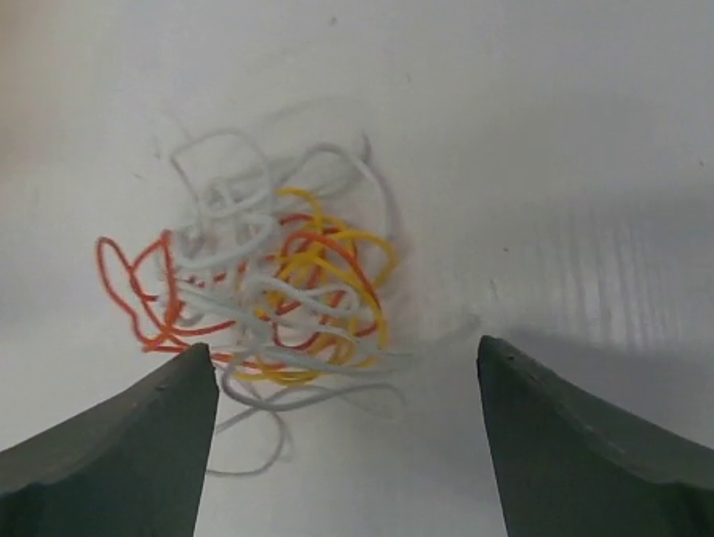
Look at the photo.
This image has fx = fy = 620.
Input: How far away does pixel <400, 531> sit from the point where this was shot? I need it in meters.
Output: 0.182 meters
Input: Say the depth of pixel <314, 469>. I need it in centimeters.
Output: 19.8 centimeters
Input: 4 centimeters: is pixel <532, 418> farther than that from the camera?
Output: Yes
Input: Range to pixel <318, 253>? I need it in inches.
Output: 7.5 inches
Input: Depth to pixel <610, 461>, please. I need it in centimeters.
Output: 7.6 centimeters
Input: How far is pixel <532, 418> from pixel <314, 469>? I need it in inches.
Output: 4.3 inches
